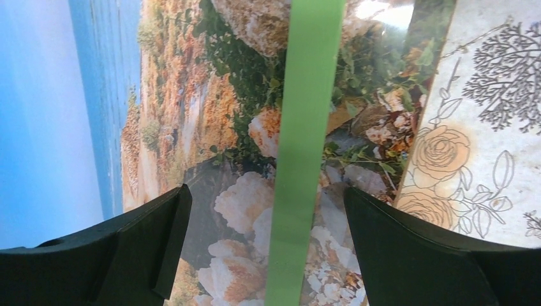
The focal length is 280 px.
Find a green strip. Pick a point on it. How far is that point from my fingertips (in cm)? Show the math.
Where the fingertips would meet: at (267, 190), depth ≈ 14.9 cm
Green strip: at (316, 14), depth ≈ 12.4 cm
Ahead = object depth - fingertip depth = 12.4 - 14.9 = -2.5 cm
Right of the fingertips ≈ 2.3 cm
Down from the fingertips ≈ -8.3 cm
Distance = √(ahead² + right² + down²) = √((-2.5)² + 2.3² + (-8.3)²) = 9.0 cm
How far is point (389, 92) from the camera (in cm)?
13.1
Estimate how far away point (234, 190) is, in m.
0.17
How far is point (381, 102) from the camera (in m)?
0.13
